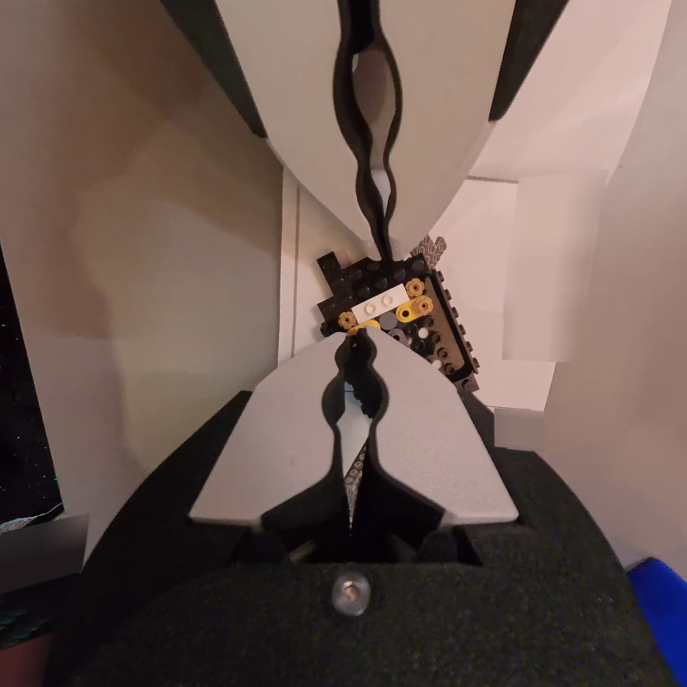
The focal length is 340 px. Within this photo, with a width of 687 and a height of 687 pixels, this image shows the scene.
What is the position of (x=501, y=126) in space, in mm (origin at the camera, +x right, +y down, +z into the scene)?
(62, -84, 134)

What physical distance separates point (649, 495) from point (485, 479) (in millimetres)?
165

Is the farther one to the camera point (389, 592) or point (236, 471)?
point (236, 471)

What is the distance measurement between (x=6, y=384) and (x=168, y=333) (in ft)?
0.31

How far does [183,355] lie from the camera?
16.6cm

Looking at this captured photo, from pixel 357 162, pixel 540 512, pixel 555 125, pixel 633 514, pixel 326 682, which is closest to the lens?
pixel 326 682

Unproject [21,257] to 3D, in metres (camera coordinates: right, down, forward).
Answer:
(-0.146, -0.038, 0.161)

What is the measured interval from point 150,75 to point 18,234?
92mm

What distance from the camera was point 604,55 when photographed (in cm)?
12.6

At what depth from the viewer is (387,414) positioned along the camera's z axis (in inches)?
3.36

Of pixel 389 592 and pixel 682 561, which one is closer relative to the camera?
pixel 389 592

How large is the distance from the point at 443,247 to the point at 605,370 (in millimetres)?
95

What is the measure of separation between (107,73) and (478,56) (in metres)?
0.15

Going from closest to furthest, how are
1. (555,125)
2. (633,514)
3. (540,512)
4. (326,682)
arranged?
(326,682), (540,512), (555,125), (633,514)

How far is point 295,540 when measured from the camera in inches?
2.78

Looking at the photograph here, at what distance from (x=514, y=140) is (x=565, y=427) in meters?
0.13

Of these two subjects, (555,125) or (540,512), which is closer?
(540,512)

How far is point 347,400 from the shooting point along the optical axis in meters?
0.16

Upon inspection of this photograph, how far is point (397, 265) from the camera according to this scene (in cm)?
14.2

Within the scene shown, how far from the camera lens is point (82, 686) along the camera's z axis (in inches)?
1.59

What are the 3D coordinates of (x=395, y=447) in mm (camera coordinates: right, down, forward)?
(12, 24, 76)

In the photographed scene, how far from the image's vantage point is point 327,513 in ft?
0.24

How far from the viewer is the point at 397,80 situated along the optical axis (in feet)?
0.27
